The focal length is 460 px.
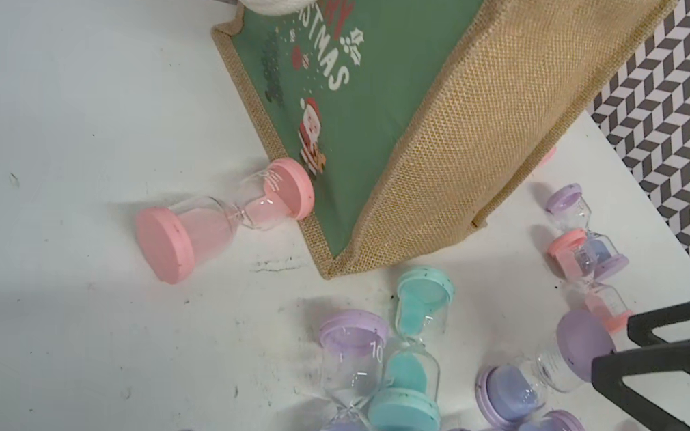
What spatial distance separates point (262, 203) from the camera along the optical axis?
1.021 feet

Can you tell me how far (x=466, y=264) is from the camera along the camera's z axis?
406 mm

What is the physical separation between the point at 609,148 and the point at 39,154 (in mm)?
722

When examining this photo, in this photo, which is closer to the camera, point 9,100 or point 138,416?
point 138,416

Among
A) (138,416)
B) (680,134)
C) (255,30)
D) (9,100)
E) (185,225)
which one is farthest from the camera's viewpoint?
(680,134)

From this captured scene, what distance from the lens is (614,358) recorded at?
229mm

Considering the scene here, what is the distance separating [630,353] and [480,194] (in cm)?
15.0

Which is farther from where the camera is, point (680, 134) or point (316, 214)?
point (680, 134)

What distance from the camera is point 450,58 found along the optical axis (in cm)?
21.2

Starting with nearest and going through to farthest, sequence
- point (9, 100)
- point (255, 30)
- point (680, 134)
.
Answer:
point (9, 100)
point (255, 30)
point (680, 134)

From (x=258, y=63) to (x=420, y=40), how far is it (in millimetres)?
192

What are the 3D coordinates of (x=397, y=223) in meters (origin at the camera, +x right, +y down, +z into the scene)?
(0.039, 0.004, 0.318)

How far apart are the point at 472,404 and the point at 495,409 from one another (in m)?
0.02

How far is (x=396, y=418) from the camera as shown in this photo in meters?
0.28

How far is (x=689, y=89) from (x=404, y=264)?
0.60 meters

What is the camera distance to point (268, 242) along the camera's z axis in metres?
0.33

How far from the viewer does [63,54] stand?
33.3 centimetres

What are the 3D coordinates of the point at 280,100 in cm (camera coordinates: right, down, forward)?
(-4.9, -8.5, 36.2)

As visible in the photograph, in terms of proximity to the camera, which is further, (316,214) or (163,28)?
(163,28)

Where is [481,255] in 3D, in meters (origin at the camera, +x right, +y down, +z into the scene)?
(0.130, 0.034, 0.422)

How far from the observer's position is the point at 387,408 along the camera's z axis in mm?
271

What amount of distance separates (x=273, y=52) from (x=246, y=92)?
0.153ft

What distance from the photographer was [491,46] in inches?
8.31
